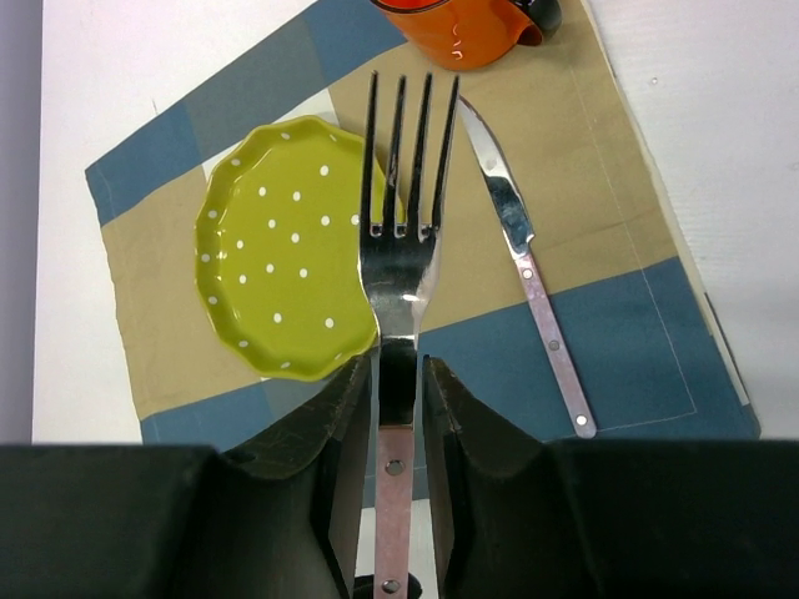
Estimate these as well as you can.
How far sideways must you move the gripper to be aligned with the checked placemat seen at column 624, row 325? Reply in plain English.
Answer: Something like 13.1 cm to the right.
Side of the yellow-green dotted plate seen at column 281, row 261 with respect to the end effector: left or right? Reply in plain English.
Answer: The yellow-green dotted plate? left.
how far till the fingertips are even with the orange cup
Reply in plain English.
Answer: Roughly 20.6 cm.
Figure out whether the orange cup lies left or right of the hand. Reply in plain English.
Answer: The answer is right.
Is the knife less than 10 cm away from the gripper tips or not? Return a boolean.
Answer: false
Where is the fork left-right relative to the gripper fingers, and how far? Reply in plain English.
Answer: Probably 0.3 cm to the right.
